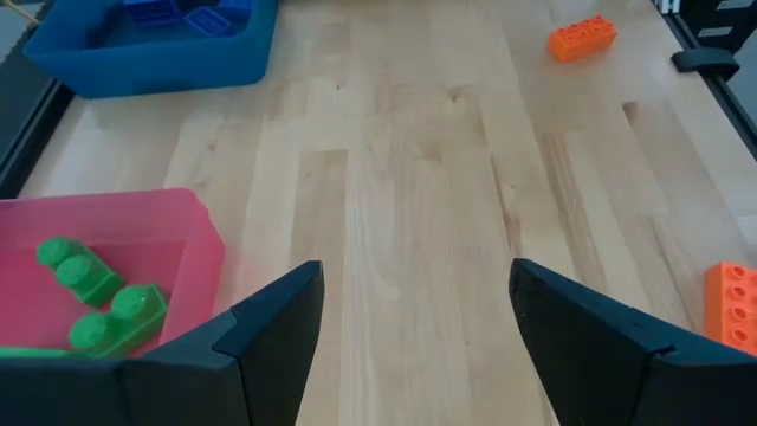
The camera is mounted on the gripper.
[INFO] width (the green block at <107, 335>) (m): 0.036
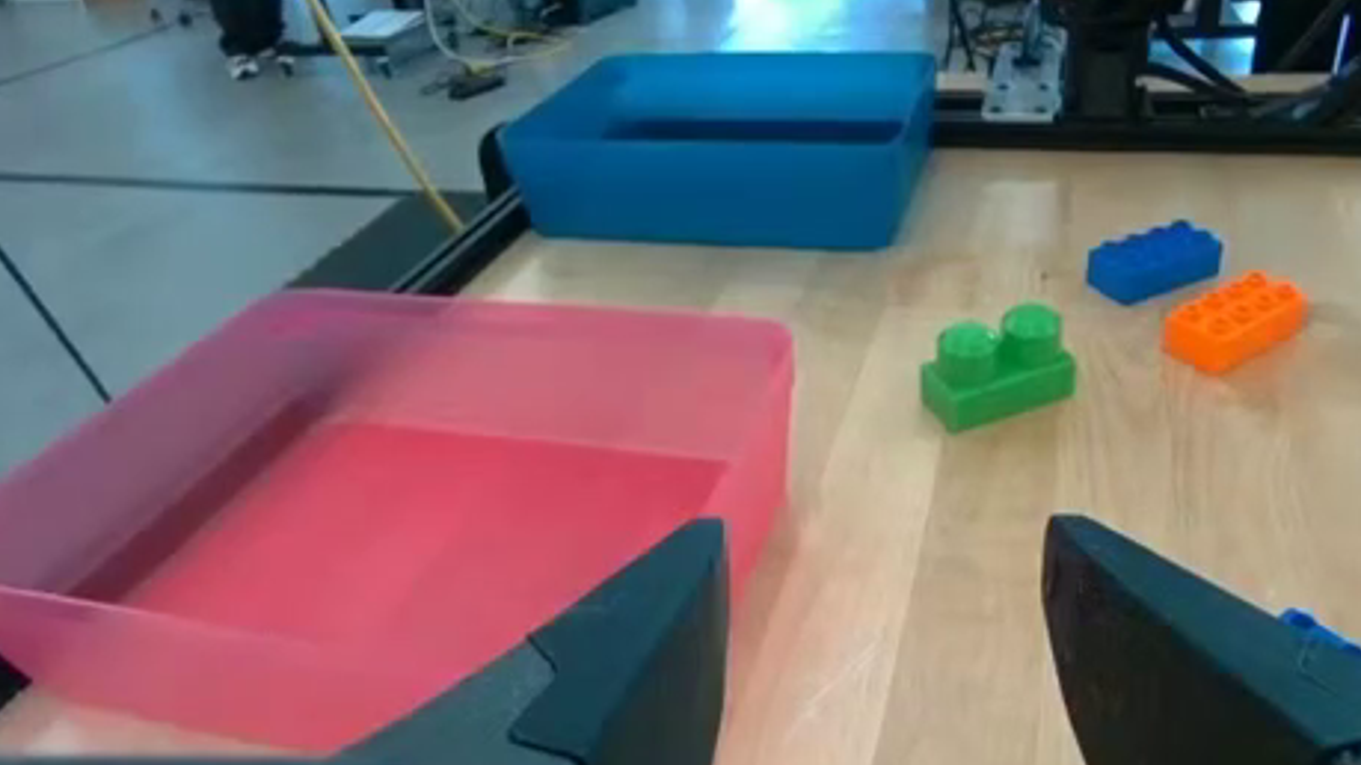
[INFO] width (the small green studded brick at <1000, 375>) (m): 0.041
